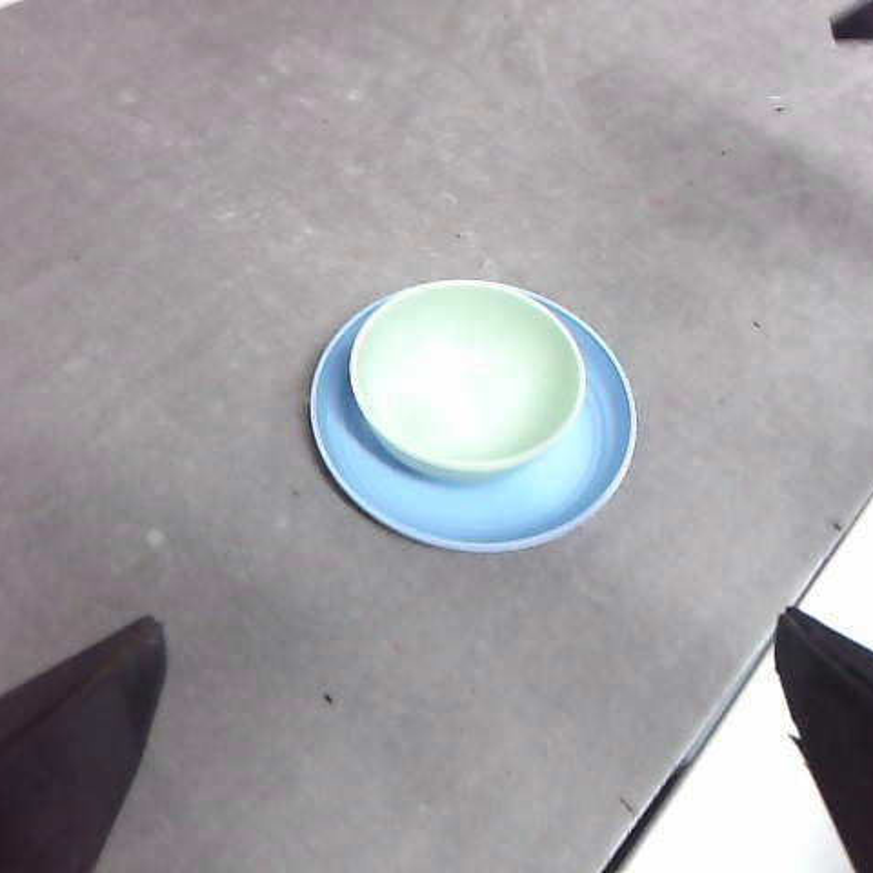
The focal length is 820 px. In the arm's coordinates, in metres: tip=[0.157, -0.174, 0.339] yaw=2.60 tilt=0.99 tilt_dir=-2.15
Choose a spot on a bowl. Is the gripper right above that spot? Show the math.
Bowl: at (464, 373)
Spot straight below the gripper: below the picture
Offset right in the picture ≈ 0.011 m
Offset up in the picture ≈ 0.302 m
Picture right, in the arm's axes = (cos(yaw), sin(yaw)) = (cos(2.60), sin(2.60)) = (-0.857, 0.516)
Picture up, in the arm's axes = (-sin(yaw), cos(yaw)) = (-0.516, -0.857)
Move = offset right × picture right + offset up × picture up = 0.011 × (-0.857, 0.516) + 0.302 × (-0.516, -0.857) = (-0.165, -0.253) m
Target = tip + move = (0.157, -0.174) + (-0.165, -0.253) = (-0.008, -0.427) m
Distance to move = √((-0.165)² + (-0.253)²) = 0.302 m
Lined up (within 0.02 m)? 0.302 ≥ 0.02, so no
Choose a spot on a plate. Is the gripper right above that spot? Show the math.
Plate: at (588, 477)
Spot straight below the gripper: below the picture
Offset right in the picture ≈ 0.086 m
Offset up in the picture ≈ 0.227 m
Picture right, in the arm's axes = (cos(yaw), sin(yaw)) = (cos(2.60), sin(2.60)) = (-0.857, 0.516)
Picture up, in the arm's axes = (-sin(yaw), cos(yaw)) = (-0.516, -0.857)
Move = offset right × picture right + offset up × picture up = 0.086 × (-0.857, 0.516) + 0.227 × (-0.516, -0.857) = (-0.191, -0.150) m
Target = tip + move = (0.157, -0.174) + (-0.191, -0.150) = (-0.034, -0.324) m
Distance to move = √((-0.191)² + (-0.150)²) = 0.243 m
Lined up (within 0.02 m)? 0.243 ≥ 0.02, so no
